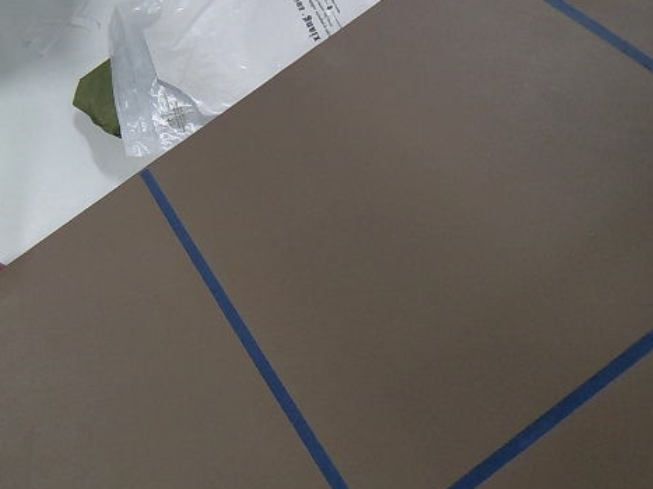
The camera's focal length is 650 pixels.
Measure the straight-line distance from pixel (621, 461) to pixel (99, 24). Report lengths in cm. Roughly is fine.
84
Pixel (499, 478) or pixel (301, 295): which one is farther away from the camera?
pixel (301, 295)
What is the depth value of pixel (274, 182)? Report lengths in cm. Roughly is fine.
59
What is the true 3D distance from pixel (499, 478) to pixel (613, 400)? Report lengths in cm. Roughly is fine.
9
I'm wondering how far pixel (274, 182) is from pixel (95, 62). Report lengths in cm. Roughly is fine.
45
What distance separates pixel (613, 400) from the camera? Report lengths in cm. Roughly is fine.
44
Taking pixel (621, 461) as the reference, how far behind it is pixel (95, 62) in depth? Report lengths in cm. Roughly is fine.
46
If I'm looking through this camera, how far away is pixel (99, 24)? Report lengths in cm. Roughly is fine.
92
